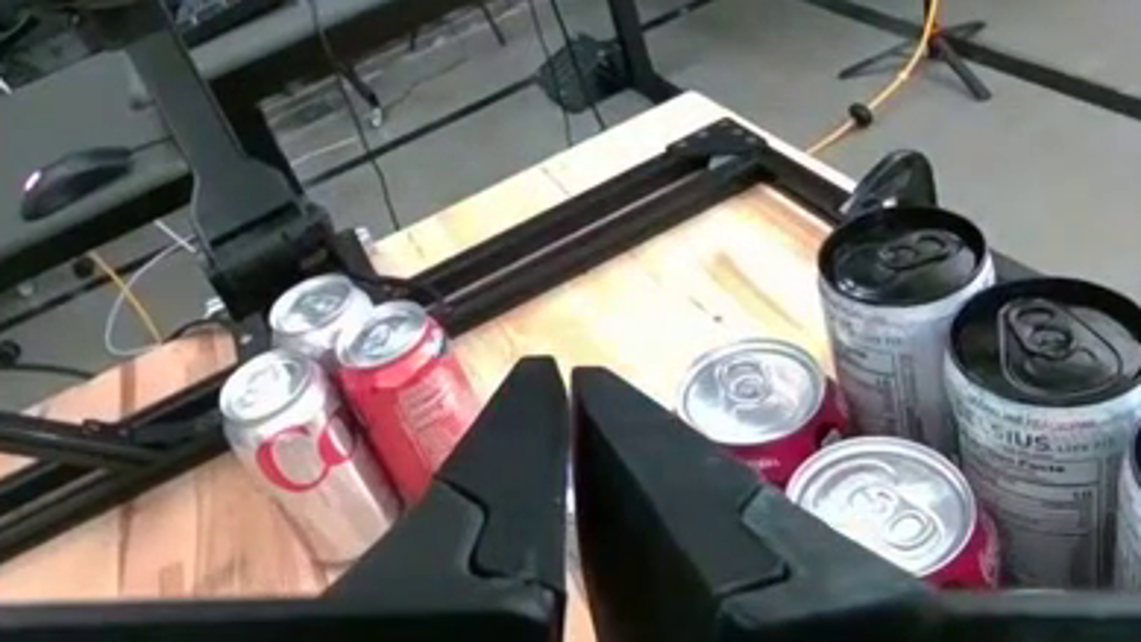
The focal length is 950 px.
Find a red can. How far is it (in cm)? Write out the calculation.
Location: (409, 394)
Edges: (363, 421), (461, 368)
Size in pixels = √((461 − 363)² + (421 − 368)²) = 111 px
Actual size ≈ 6.1 cm
Depth = focal length × actual size / size in pixels = 950 × 6.1 / 111 = 52.2 cm
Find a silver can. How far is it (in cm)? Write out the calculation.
Location: (297, 444)
Edges: (263, 485), (354, 425)
Size in pixels = √((354 − 263)² + (485 − 425)²) = 109 px
Actual size ≈ 5.8 cm
Depth = focal length × actual size / size in pixels = 950 × 5.8 / 109 = 50.6 cm
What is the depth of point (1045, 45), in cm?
243.8
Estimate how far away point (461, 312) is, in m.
0.715
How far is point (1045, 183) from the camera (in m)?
2.006
